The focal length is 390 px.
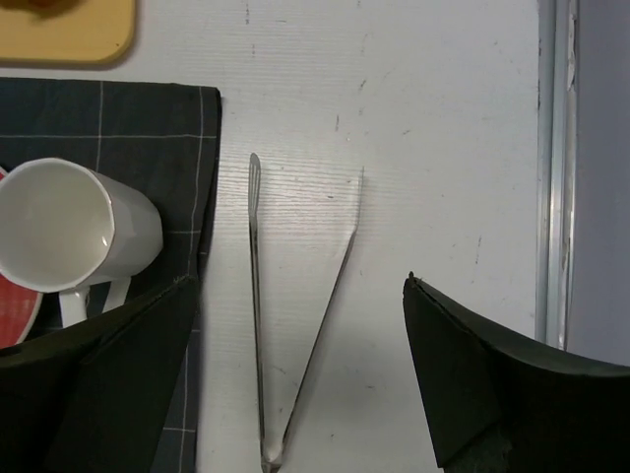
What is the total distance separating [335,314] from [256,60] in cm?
24.5

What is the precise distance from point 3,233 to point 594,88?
1.627 feet

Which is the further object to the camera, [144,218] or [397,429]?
[397,429]

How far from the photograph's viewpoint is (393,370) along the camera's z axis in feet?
1.130

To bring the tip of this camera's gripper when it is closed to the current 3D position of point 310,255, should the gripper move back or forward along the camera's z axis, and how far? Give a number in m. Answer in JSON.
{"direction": "forward", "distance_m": 0.200}

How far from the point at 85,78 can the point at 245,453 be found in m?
0.373

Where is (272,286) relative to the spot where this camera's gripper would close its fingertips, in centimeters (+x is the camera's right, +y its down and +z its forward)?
(-3.3, 2.3, 19.8)

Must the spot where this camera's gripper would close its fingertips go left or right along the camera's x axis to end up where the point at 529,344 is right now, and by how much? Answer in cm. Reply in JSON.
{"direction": "right", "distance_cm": 5.4}

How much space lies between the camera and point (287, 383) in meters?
0.343

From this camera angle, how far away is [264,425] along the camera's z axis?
34.1 cm

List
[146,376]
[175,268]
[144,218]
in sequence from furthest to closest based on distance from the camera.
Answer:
[175,268] > [144,218] > [146,376]

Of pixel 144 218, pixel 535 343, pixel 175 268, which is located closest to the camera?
pixel 535 343

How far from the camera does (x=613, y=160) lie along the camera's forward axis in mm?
342

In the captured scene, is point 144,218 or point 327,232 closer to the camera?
point 144,218

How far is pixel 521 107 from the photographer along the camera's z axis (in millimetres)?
358

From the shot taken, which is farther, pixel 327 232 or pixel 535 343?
pixel 327 232

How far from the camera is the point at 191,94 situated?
0.347 metres

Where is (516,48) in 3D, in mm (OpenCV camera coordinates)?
(190, -183, 361)

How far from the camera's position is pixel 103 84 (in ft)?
1.152

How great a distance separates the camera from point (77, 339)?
85 mm

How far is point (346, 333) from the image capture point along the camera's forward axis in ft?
1.135

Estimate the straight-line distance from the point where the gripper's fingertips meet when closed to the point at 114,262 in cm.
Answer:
16.4

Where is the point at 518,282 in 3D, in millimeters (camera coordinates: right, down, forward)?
(185, 36, 349)

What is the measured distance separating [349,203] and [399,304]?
101 millimetres

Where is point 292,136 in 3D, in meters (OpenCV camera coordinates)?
(-0.021, -0.097, 0.354)

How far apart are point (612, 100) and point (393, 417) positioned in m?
0.349

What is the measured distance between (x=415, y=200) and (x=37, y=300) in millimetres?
337
